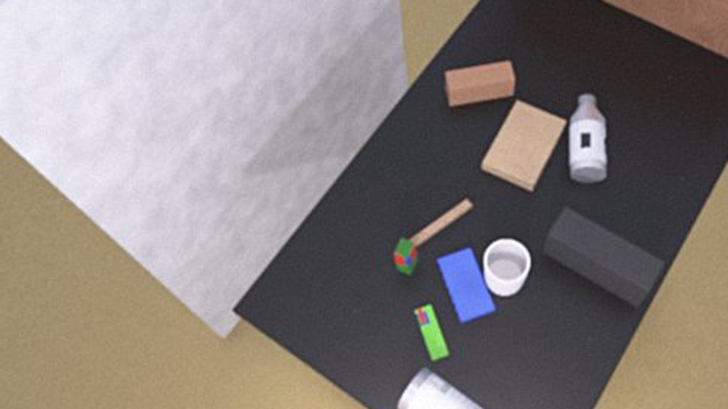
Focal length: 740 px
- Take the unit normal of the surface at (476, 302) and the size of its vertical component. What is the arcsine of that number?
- 90 deg
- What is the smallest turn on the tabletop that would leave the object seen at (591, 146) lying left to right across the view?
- 83 deg
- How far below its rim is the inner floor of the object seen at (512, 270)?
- 6.9 centimeters
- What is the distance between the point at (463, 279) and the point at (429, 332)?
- 9.8 centimeters
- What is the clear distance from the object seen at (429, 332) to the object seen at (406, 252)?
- 5.8 centimeters
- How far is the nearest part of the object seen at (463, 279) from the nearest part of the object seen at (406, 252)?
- 3.3 centimeters
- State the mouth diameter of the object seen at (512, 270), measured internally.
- 6.2 centimeters
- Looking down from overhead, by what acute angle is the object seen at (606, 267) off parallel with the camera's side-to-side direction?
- 36 deg
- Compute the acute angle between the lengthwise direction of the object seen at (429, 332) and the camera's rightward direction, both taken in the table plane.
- 73 deg
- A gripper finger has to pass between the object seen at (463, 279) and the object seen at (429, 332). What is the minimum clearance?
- 3.5 centimeters
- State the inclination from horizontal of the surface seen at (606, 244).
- 0 deg
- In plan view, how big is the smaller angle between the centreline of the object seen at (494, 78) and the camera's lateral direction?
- 8 deg
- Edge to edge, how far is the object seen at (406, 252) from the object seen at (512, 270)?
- 10.6 centimeters
